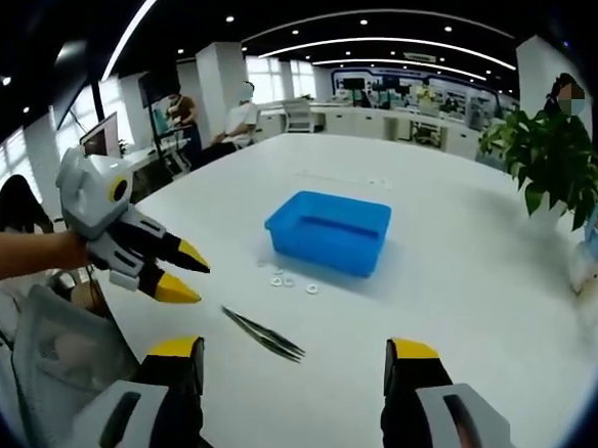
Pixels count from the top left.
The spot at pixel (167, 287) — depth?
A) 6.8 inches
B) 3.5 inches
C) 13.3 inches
A
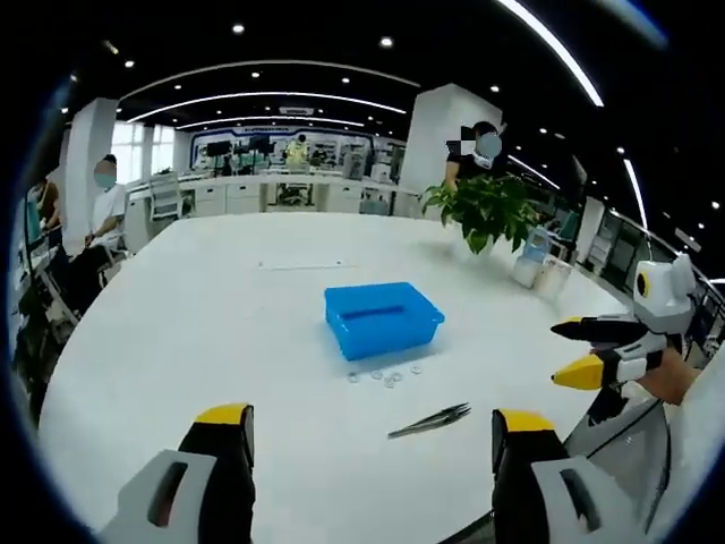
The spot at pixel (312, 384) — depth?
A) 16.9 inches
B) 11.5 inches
B
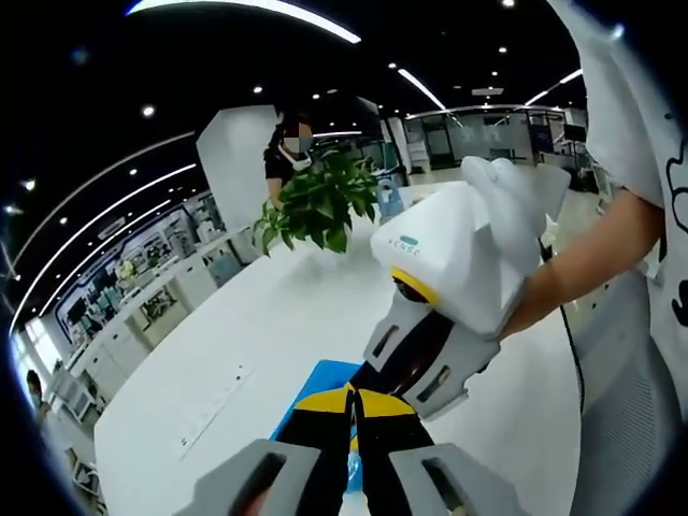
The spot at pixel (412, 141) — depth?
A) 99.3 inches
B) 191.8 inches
B
